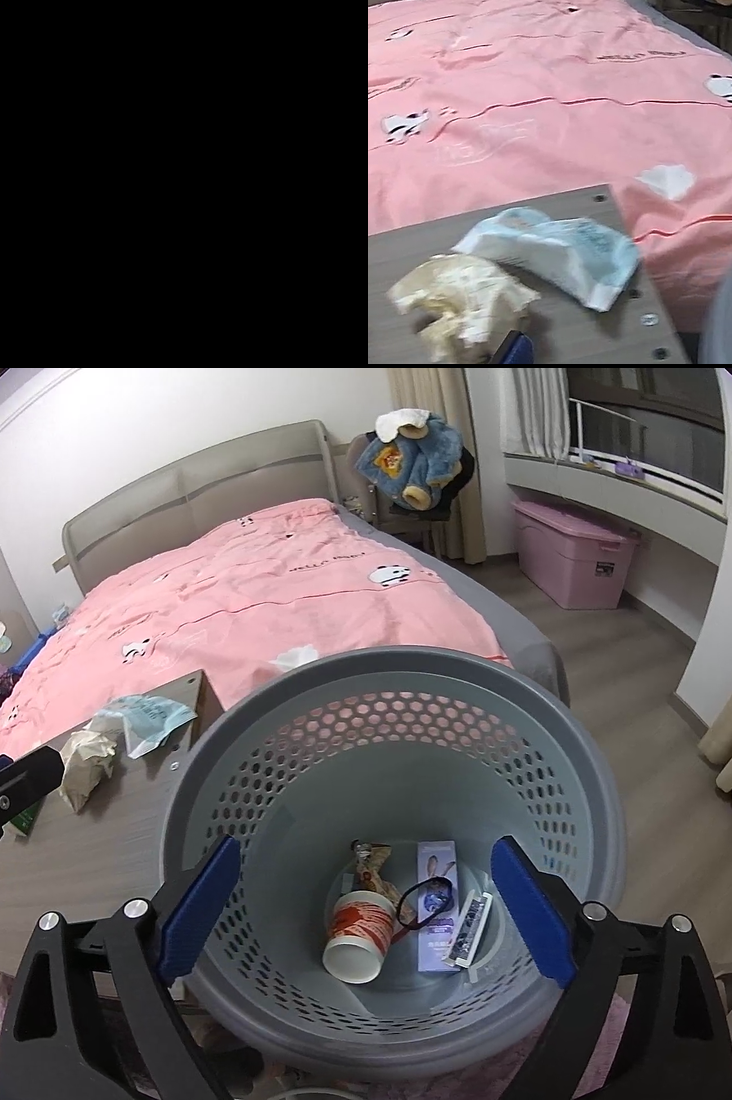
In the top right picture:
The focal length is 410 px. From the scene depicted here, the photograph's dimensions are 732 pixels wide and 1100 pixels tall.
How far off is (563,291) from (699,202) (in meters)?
0.248

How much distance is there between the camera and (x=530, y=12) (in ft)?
3.994

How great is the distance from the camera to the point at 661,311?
9.31 inches

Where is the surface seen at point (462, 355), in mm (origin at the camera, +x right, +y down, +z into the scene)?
(-51, 90, 208)

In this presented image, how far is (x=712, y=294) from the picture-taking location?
413mm

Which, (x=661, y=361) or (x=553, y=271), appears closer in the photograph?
(x=661, y=361)

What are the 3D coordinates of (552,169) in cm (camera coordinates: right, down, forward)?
(0.2, -1.3, 47.7)

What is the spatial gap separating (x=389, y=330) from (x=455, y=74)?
63.8 cm

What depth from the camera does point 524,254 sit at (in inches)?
9.96

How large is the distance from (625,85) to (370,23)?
1.377 metres

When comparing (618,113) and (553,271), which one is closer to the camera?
(553,271)

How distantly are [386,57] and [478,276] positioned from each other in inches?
37.58

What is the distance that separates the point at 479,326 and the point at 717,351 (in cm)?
12.1

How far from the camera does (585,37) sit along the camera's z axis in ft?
3.141

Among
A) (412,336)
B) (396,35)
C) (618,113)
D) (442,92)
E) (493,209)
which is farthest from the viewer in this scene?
(396,35)

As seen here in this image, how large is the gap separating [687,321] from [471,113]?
1.313ft

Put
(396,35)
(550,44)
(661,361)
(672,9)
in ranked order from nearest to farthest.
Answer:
(661,361) → (550,44) → (396,35) → (672,9)

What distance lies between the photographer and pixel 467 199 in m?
0.467

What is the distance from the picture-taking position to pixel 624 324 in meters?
0.233

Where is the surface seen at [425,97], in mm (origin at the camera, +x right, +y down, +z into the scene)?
(-226, -151, 707)

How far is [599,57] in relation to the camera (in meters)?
0.831

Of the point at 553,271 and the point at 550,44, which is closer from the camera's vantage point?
the point at 553,271

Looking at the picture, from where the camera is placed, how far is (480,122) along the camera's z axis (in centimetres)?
55.1
